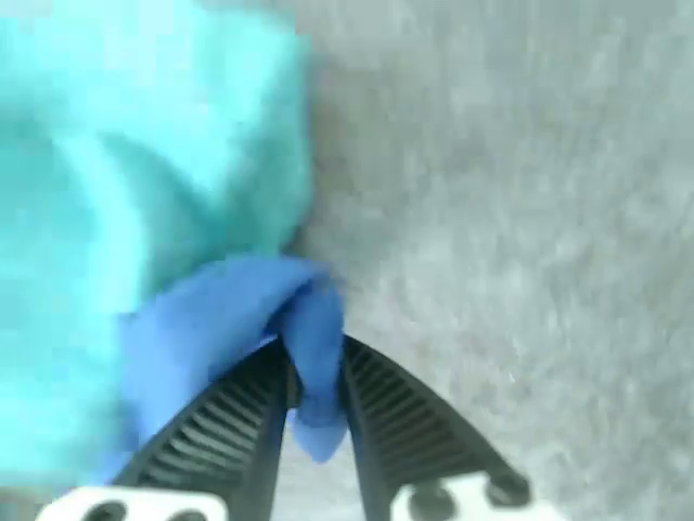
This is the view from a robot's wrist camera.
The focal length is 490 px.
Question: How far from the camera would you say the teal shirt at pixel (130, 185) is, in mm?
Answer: 118

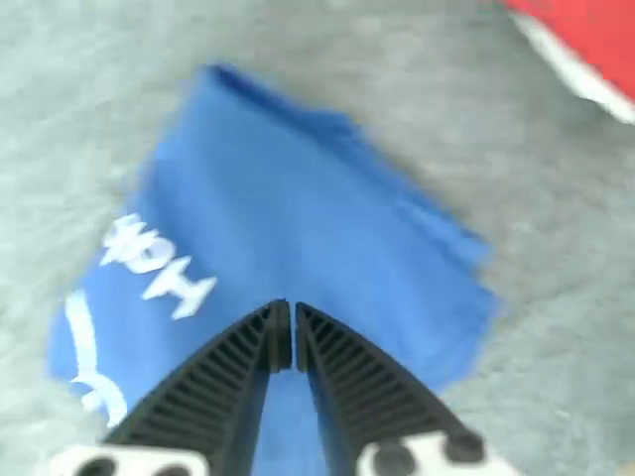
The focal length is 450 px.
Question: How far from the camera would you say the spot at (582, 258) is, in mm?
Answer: 209

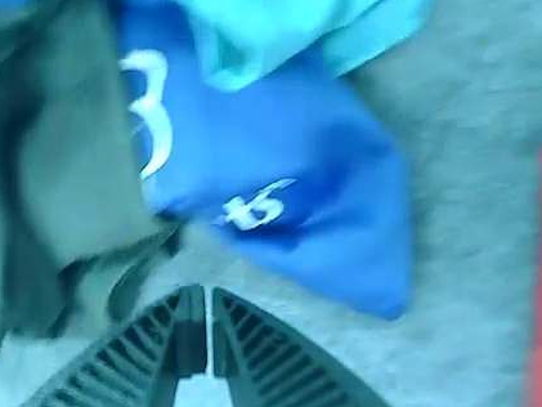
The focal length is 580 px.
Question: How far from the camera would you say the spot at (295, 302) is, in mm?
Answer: 246

